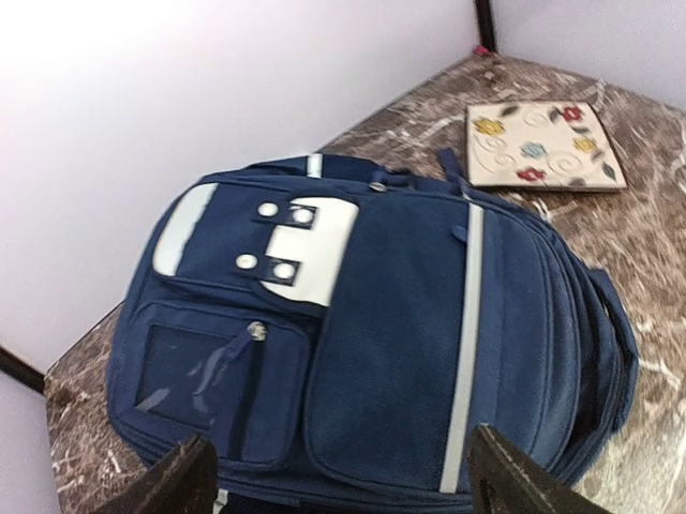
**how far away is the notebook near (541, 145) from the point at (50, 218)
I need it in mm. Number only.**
704

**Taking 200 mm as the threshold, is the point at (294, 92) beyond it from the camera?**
Yes

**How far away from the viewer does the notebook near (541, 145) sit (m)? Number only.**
0.433

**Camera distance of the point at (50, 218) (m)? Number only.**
0.425

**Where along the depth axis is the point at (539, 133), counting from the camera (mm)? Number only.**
449

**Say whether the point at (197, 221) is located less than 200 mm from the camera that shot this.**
No

